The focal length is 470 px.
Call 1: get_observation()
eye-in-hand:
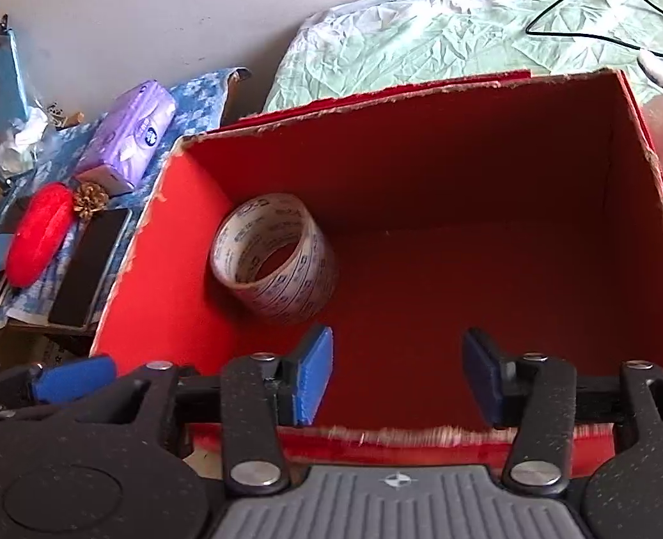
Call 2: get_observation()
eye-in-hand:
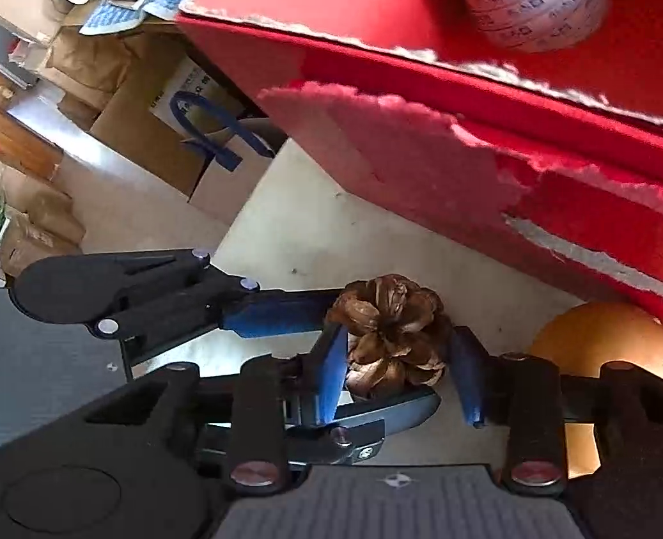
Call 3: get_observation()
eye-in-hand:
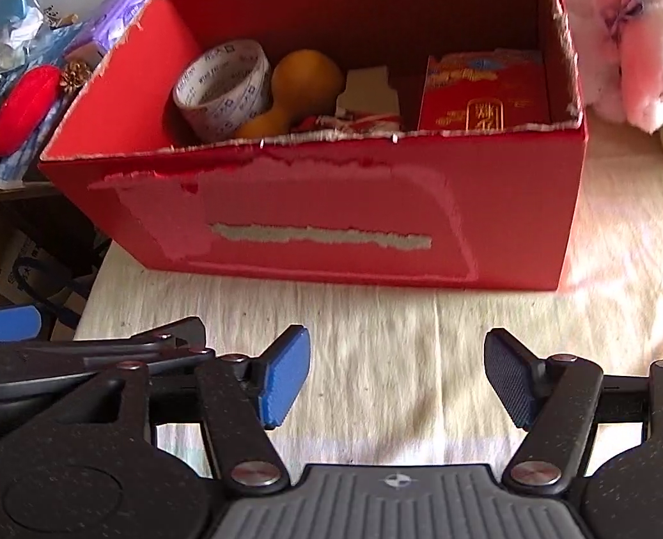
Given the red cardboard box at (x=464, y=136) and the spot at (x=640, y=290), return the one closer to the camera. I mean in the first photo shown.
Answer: the spot at (x=640, y=290)
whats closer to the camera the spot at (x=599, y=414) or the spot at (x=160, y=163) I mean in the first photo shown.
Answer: the spot at (x=599, y=414)
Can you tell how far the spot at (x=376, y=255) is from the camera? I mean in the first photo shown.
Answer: 37.3 centimeters
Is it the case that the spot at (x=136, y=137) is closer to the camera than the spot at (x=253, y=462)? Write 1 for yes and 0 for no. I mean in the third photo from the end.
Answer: 0
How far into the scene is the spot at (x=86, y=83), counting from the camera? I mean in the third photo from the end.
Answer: 83.3 centimeters
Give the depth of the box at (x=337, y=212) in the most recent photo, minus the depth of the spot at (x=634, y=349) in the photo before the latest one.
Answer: 11.1 centimeters
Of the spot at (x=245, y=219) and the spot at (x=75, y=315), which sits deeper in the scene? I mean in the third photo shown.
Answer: the spot at (x=75, y=315)
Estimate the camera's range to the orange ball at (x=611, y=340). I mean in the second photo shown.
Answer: 11.7 centimeters
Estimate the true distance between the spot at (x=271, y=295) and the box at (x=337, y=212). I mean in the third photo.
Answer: 11.0 centimeters
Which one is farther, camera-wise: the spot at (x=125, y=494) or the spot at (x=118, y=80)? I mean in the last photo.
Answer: the spot at (x=118, y=80)
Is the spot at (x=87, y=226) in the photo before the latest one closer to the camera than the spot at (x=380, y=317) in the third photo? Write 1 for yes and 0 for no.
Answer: 0
